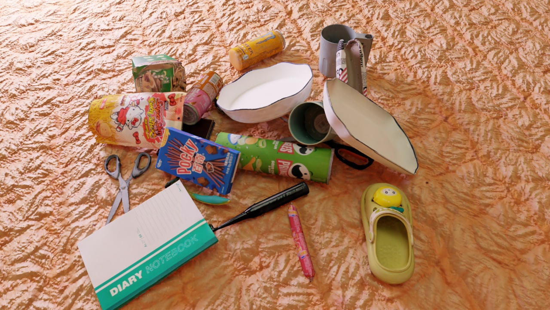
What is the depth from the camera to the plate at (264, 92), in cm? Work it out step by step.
Edge pixels: (217, 106), (312, 81)
Real span parallel to the image plane ≈ 20.3 cm
Apparent span = √((312 - 217)² + (106 - 81)²) = 98 px
Focal length ≈ 390 px
Distance from the camera = focal length × real span / apparent span = 390 × 20.3 / 98 = 80.8 cm
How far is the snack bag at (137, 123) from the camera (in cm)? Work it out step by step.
Edge pixels: (88, 120), (182, 120)
Real span parallel to the image plane ≈ 19.7 cm
Apparent span = 182 - 88 = 94 px
Distance from the camera = focal length × real span / apparent span = 390 × 19.7 / 94 = 81.7 cm
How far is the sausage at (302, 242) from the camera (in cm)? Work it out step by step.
Edge pixels: (290, 204), (311, 280)
Real span parallel to the image plane ≈ 13.7 cm
Apparent span = √((311 - 290)² + (280 - 204)²) = 79 px
Distance from the camera = focal length × real span / apparent span = 390 × 13.7 / 79 = 67.6 cm
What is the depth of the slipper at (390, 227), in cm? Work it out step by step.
Edge pixels: (381, 183), (396, 284)
Real span parallel to the image plane ≈ 17.4 cm
Apparent span = √((396 - 381)² + (284 - 183)²) = 102 px
Distance from the camera = focal length × real span / apparent span = 390 × 17.4 / 102 = 66.5 cm
